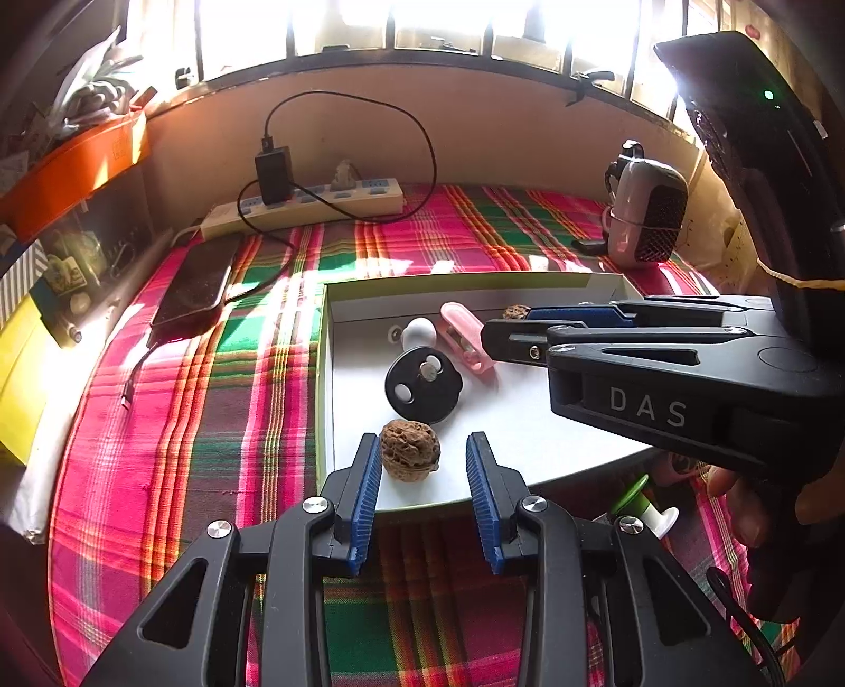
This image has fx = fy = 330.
For my lab report, what is the width of the black disc at x=423, y=383, in cm? Digits only.
Answer:
4.1
The black disc at x=423, y=383 and the dark phone at x=198, y=280: which of them is farther from the lens?
Answer:
dark phone
Is the pink case at x=465, y=339 nearer the camera than the brown walnut at x=410, y=449, or is it the reverse?
Answer:
brown walnut
Given the small pinkish fan at x=645, y=217 and the power strip at x=307, y=204, return the one closer to the camera.
Answer:
small pinkish fan
Kindly provide the distance between the black disc at x=423, y=383 and the dark phone at x=198, y=280. Answer in cm. Digits only.
Answer:
24.0
